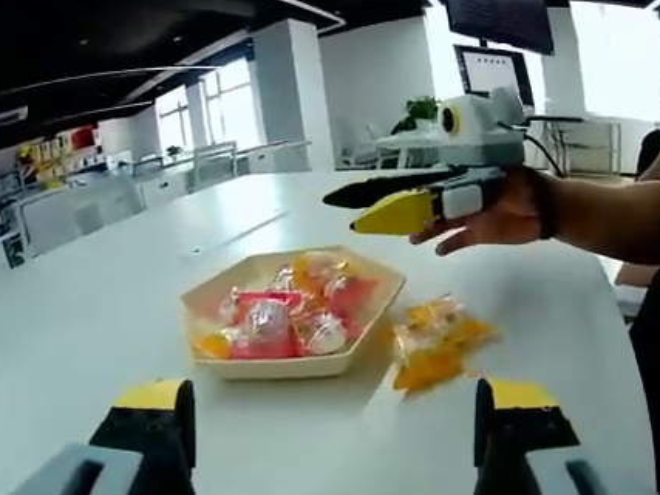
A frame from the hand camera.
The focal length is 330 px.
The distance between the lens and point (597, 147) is 283.8cm.
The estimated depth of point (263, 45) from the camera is 374.2cm.
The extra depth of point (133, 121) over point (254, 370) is 550.3cm.
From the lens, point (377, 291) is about 30.4cm away.
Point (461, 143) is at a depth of 25.7cm.
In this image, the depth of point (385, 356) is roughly 24.0cm.
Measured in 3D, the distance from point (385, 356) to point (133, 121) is 747.5cm.
